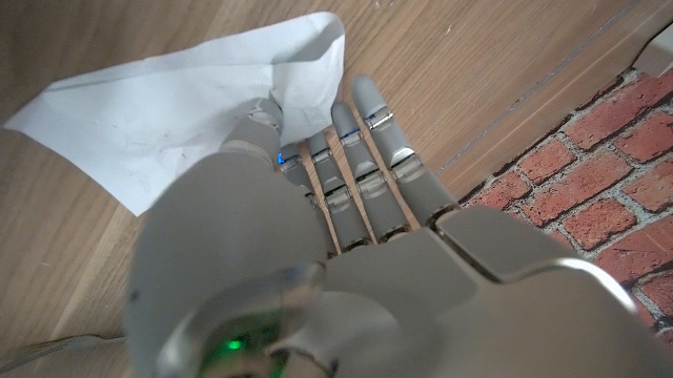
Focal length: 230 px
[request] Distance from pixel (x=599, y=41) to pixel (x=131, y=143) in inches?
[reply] Close to 20.2 in.
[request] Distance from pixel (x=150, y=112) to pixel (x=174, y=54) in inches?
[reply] Close to 1.2 in.
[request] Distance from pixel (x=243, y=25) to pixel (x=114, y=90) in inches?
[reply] Close to 2.5 in.
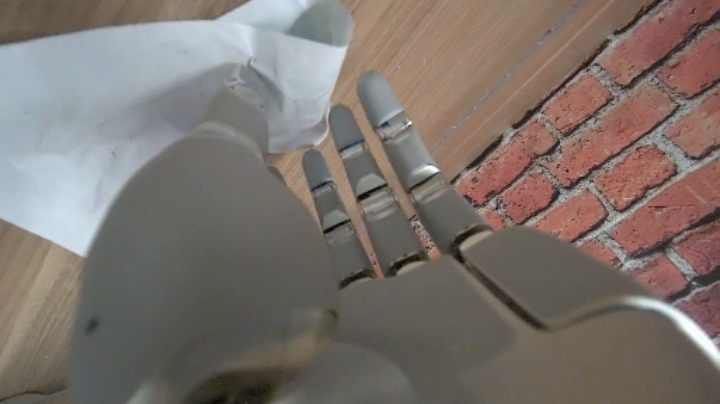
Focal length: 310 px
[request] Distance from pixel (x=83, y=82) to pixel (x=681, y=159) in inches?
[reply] Close to 28.5 in.
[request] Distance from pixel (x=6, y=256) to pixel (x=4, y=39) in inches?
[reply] Close to 3.8 in.
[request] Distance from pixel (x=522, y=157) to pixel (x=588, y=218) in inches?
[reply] Close to 5.4 in.
